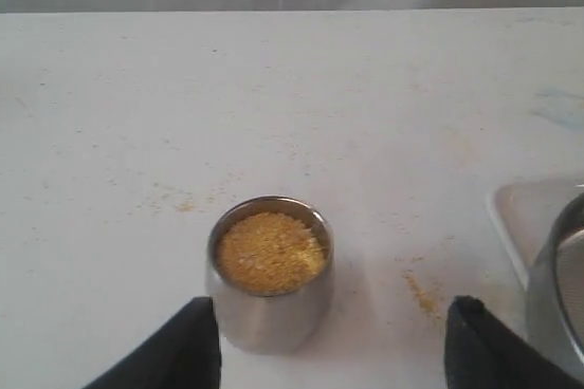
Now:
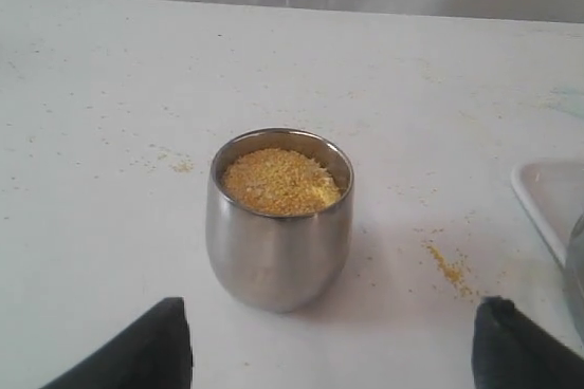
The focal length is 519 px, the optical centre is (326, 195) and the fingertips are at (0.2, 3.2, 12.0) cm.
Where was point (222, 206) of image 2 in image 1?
[218, 282]
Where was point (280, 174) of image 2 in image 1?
[269, 242]
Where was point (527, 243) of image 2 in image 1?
[496, 268]
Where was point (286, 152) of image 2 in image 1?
[274, 216]
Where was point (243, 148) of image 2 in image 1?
[237, 216]
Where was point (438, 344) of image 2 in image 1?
[411, 373]
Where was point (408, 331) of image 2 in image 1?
[386, 363]
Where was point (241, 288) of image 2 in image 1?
[238, 341]
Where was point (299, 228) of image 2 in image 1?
[285, 301]
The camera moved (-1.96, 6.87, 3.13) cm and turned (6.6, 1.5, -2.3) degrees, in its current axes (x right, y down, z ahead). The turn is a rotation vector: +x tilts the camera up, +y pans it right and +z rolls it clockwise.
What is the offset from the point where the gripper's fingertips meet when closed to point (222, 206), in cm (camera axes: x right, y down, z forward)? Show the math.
Same point in image 1: (218, 282)
Lens distortion: small
Without the rotation = (218, 282) rotated by (-6.6, -1.5, 2.3) degrees = (196, 341)
Shift in y = 341 − 206 = 135 px
Pixels from centre = 341 − 195 = 146 px
Depth = (focal length × move down − pixels from centre × move ahead) ÷ shift = (519 × 6.87 − 146 × 3.13) ÷ 135 = (3565.53 − 456.98) ÷ 135 = 3108.55 ÷ 135 = 23.0 cm
Right of the camera = (x − centre x) × depth ÷ focal length = (222 − 326) × 23.0 ÷ 519 = -4.6 cm
Down from the camera = (y − centre y) × depth ÷ focal length = (206 − 195) × 23.0 ÷ 519 = 0.5 cm
Offset = (right, down, depth) − fingertips = (-4.6, 0.5, 23.0) − (0.2, 3.2, 12.0) = (-4.8, -2.7, 11.0) cm
Between the fingers? no
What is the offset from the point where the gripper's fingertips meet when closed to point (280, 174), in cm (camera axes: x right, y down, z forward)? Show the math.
Same point in image 1: (269, 242)
Lens distortion: small
Without the rotation = (269, 242) rotated by (-6.6, -1.5, 2.3) degrees = (251, 301)
Shift in y = 301 − 174 = 127 px
Pixels from centre = 301 − 195 = 106 px
Depth = (focal length × move down − pixels from centre × move ahead) ÷ shift = (519 × 6.87 − 106 × 3.13) ÷ 127 = (3565.53 − 331.78) ÷ 127 = 3233.75 ÷ 127 = 25.5 cm
Right of the camera = (x − centre x) × depth ÷ focal length = (280 − 326) × 25.5 ÷ 519 = -2.3 cm
Down from the camera = (y − centre y) × depth ÷ focal length = (174 − 195) × 25.5 ÷ 519 = -1.0 cm
Offset = (right, down, depth) − fingertips = (-2.3, -1.0, 25.5) − (0.2, 3.2, 12.0) = (-2.5, -4.2, 13.5) cm
Between the fingers? no
